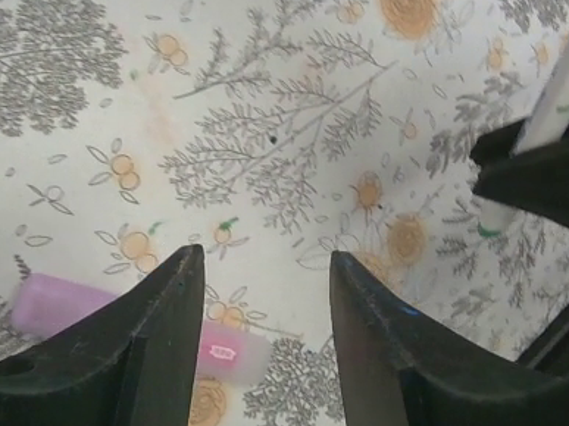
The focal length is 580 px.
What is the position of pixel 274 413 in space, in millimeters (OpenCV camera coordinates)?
(-5, 101, 293)

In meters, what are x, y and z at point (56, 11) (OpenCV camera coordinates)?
(-0.099, -0.088, 0.243)

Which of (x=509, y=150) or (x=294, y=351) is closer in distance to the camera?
(x=509, y=150)

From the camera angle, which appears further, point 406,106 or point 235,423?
point 406,106

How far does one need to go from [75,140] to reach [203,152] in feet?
0.195

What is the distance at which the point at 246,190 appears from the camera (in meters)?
0.287

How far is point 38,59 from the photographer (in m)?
0.240

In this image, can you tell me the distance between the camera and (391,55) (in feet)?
1.091

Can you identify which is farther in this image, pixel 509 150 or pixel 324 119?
pixel 324 119

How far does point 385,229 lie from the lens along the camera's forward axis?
329mm

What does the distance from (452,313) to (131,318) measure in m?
0.290

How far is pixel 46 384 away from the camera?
6.2 centimetres

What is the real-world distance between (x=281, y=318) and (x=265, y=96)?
113mm

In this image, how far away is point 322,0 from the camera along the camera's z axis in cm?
31.0

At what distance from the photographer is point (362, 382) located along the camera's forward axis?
95 mm

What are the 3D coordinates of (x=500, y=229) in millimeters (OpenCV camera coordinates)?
(89, 7, 239)

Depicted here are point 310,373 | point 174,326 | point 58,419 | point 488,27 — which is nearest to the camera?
point 58,419

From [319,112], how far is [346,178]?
0.039 m

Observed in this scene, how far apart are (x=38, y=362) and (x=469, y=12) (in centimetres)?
35.6

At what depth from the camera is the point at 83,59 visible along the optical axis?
0.249m

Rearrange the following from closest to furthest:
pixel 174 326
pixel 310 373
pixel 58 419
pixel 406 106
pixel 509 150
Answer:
pixel 58 419 → pixel 174 326 → pixel 509 150 → pixel 310 373 → pixel 406 106

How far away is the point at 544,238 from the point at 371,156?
15.4 centimetres

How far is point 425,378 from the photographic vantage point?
0.224 ft
